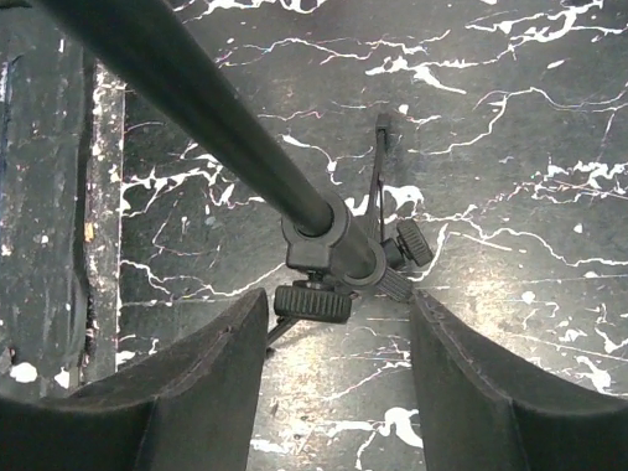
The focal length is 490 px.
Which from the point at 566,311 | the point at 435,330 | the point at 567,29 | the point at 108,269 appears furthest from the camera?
the point at 108,269

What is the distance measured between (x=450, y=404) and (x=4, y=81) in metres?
0.420

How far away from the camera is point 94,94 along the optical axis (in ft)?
1.206

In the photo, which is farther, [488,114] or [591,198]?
[488,114]

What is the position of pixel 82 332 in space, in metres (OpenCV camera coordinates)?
(-0.156, 0.066, 0.335)

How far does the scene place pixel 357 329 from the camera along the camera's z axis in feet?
0.942

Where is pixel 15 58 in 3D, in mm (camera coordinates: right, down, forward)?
(-230, -136, 385)

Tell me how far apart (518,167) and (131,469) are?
27.5cm

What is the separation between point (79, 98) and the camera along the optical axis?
0.370 meters

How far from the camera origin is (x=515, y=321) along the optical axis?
0.267 meters

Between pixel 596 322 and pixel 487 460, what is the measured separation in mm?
231

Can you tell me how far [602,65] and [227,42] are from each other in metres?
0.244

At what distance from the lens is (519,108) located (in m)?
0.288

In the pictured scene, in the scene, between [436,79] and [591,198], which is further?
[436,79]

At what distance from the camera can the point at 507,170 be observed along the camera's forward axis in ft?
0.930

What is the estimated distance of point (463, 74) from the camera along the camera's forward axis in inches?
11.81

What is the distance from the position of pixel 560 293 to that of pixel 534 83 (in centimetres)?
12.8

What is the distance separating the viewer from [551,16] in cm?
29.3

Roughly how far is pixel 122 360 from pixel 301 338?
0.120 m

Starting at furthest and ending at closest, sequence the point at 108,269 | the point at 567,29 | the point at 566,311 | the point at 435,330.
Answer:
the point at 108,269
the point at 567,29
the point at 566,311
the point at 435,330

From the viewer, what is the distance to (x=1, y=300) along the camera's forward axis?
34.8 centimetres

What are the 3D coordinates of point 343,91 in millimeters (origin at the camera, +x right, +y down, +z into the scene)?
(20, -94, 317)

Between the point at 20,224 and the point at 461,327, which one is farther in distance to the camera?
the point at 20,224
